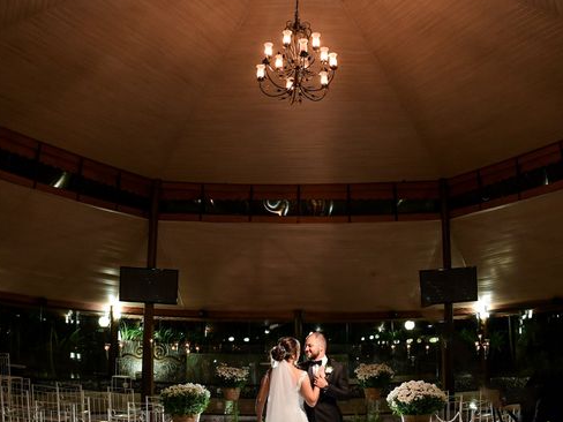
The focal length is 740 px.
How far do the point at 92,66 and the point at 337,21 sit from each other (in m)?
4.22

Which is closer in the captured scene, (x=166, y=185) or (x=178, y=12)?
(x=178, y=12)

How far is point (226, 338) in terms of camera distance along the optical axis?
729 inches

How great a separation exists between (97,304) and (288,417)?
1209cm

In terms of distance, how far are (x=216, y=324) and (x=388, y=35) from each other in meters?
8.96

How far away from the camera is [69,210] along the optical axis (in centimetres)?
1434

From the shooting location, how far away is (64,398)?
467 inches

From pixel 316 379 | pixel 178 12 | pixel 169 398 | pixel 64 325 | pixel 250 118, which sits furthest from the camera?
pixel 64 325

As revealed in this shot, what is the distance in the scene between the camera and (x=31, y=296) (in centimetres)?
1647

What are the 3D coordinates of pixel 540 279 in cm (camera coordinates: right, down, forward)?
(569, 151, 1620)

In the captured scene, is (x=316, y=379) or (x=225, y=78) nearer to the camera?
(x=316, y=379)

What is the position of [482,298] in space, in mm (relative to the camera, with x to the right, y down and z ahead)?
(4862, 2105, 17843)

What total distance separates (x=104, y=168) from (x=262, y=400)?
31.4ft

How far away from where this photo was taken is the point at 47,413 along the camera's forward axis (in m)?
11.2

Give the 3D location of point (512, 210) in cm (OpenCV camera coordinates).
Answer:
(460, -1, 1467)

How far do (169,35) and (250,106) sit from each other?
8.23 ft

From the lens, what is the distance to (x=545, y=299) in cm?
1685

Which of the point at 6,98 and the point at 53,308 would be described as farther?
the point at 53,308

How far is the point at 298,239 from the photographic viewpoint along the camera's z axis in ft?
53.4

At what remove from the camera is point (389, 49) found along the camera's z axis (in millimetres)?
13094

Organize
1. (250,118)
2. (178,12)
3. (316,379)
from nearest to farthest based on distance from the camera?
(316,379) < (178,12) < (250,118)

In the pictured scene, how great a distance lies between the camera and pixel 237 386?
36.9ft

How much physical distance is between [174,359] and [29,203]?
6066 millimetres
